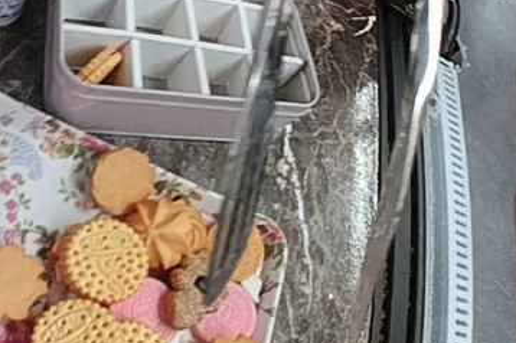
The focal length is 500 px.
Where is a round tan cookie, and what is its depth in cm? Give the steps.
Pixel: (105, 255)
Edges: (86, 225), (123, 298)
Size in the image = √((123 - 86)² + (298 - 225)²) = 82 px
Real size ≈ 4.5 cm
Distance from the camera = focal length · real size / size in the image = 500 · 4.5 / 82 = 27.4 cm
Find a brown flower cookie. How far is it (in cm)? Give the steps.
Pixel: (124, 175)
Edges: (93, 198), (148, 160)
Size in the image = √((148 - 93)² + (198 - 160)²) = 67 px
Real size ≈ 4.0 cm
Distance from the camera = focal length · real size / size in the image = 500 · 4.0 / 67 = 29.9 cm
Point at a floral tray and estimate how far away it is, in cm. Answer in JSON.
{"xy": [28, 165], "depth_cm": 29.3}
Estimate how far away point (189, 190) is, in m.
0.318
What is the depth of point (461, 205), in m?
0.440
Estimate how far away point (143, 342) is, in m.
0.247
